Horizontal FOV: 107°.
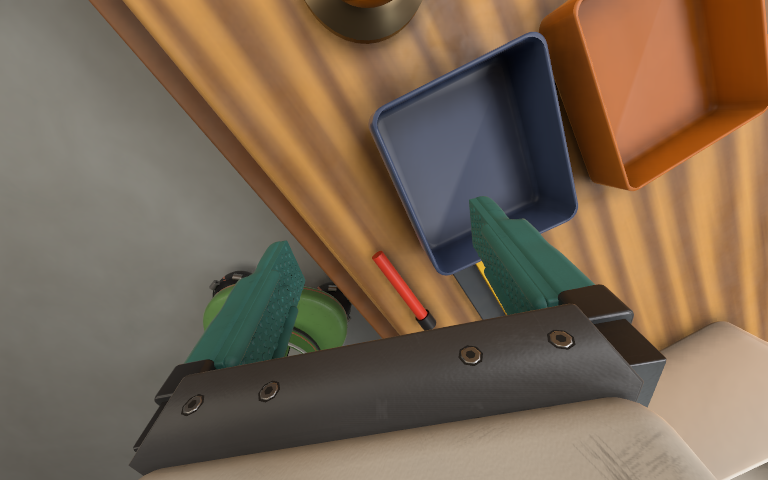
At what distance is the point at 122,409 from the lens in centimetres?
147.5

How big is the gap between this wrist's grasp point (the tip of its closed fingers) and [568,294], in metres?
0.093

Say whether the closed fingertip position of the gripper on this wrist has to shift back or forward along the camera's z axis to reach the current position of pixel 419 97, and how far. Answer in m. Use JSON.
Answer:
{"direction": "forward", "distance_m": 0.146}

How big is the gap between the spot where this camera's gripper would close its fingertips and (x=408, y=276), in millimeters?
235

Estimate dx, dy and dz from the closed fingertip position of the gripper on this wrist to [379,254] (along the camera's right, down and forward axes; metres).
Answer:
(-0.004, 0.017, 0.199)

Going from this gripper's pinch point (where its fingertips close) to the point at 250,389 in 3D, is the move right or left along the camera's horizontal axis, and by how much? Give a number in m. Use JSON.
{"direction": "left", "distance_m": 0.028}

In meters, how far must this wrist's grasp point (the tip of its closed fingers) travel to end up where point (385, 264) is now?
0.203

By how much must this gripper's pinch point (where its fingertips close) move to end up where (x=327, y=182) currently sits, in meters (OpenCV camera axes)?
(-0.063, -0.067, 0.173)

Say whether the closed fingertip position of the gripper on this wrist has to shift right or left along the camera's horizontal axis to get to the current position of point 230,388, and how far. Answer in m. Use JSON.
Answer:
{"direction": "left", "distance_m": 0.033}

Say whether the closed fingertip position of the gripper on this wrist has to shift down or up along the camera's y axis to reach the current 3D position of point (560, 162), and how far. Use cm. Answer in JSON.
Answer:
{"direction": "up", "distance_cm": 7.8}

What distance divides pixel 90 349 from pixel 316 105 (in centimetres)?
178.2

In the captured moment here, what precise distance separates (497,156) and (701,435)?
0.460 meters

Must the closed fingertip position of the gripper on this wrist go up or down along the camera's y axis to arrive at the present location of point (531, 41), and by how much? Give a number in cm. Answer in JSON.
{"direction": "up", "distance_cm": 17.0}

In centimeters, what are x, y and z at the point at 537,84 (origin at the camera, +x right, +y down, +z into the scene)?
(14.2, -14.4, 26.5)

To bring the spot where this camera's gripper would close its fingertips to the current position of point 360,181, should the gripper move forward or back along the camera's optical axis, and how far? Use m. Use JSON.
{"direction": "forward", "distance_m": 0.177}

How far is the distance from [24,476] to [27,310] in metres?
1.122

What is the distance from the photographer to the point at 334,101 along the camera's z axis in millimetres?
298

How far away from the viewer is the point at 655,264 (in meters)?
0.417

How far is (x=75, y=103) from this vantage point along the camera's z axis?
3.262 feet

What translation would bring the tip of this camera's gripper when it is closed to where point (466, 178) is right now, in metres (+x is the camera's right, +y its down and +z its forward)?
(0.098, -0.073, 0.183)
